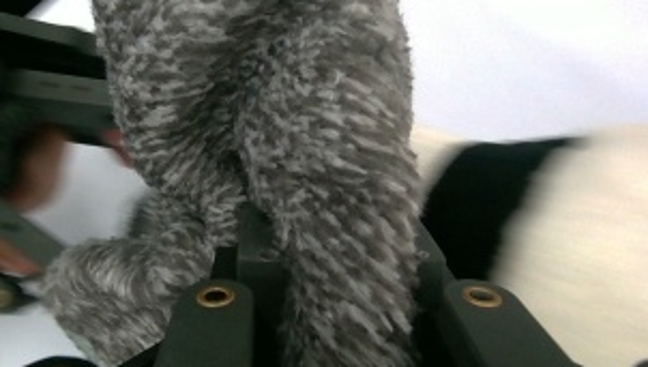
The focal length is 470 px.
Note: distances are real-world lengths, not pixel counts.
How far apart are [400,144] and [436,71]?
0.659ft

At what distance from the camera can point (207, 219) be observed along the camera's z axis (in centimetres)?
10.0

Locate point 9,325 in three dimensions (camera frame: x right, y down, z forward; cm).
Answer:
(-19.7, 8.9, 27.2)

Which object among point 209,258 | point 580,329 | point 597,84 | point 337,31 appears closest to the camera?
point 337,31

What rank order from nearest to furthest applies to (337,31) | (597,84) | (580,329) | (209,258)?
(337,31) → (209,258) → (580,329) → (597,84)

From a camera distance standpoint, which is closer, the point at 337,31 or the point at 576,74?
the point at 337,31

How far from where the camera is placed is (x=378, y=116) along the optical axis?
0.08m

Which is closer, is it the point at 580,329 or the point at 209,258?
the point at 209,258

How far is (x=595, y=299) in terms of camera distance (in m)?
0.21

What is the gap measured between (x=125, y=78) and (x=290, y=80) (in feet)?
0.10

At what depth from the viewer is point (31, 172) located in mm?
179

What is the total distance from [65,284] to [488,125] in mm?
209

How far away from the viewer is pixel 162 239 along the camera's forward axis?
0.365 feet

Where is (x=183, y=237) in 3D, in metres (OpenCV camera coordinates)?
(-0.033, 0.013, 0.107)

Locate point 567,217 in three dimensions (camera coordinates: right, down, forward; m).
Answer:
(0.112, 0.016, 0.226)

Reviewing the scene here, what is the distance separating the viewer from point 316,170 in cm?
7.8

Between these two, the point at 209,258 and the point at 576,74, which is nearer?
the point at 209,258

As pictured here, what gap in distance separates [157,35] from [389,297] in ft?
0.19

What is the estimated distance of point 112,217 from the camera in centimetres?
28.3

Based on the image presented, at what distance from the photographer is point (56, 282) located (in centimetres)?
12.3

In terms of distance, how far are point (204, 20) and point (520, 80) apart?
8.57 inches

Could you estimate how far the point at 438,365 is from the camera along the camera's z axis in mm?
74

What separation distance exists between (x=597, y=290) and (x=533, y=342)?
0.18m
